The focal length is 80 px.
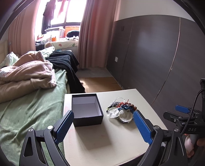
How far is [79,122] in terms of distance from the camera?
23.1 cm

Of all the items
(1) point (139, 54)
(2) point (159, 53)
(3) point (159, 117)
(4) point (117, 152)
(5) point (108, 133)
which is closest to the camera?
(4) point (117, 152)

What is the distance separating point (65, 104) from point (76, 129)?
0.130m

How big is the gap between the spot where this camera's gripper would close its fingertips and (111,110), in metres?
0.203

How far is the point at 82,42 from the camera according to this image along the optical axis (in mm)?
1252

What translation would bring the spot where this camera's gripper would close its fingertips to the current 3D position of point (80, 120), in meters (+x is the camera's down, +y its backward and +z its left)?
(0.063, -0.093, 0.070)

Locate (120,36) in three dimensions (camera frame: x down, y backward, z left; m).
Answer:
(-0.924, -1.134, -0.296)

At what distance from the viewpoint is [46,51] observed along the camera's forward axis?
842 millimetres

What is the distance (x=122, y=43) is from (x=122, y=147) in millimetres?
1327

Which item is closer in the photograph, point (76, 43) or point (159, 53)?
point (159, 53)

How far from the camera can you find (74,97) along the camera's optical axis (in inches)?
11.81

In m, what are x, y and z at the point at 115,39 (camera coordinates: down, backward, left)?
(-0.944, -1.270, -0.245)

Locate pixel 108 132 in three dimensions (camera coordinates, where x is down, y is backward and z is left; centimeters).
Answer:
(15.4, -24.7, -1.8)

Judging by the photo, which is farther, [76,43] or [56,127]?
[76,43]

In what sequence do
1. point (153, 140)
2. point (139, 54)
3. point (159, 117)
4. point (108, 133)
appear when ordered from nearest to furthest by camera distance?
point (153, 140)
point (108, 133)
point (159, 117)
point (139, 54)

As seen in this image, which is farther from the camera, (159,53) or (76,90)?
(76,90)

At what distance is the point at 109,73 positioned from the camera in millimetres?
1636

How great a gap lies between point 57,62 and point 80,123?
1.993 ft

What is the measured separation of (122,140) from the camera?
222mm

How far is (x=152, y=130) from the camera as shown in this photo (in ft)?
0.210

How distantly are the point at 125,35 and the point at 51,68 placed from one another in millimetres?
1131

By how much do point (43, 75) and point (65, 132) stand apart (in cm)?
44.1

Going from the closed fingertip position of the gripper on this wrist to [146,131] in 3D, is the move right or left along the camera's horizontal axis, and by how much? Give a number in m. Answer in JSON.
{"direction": "right", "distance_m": 0.049}

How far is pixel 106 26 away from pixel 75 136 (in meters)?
1.691

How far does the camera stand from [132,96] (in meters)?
0.429

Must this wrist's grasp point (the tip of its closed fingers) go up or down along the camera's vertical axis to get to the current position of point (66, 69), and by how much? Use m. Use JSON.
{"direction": "up", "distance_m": 0.201}

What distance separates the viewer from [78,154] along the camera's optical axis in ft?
0.539
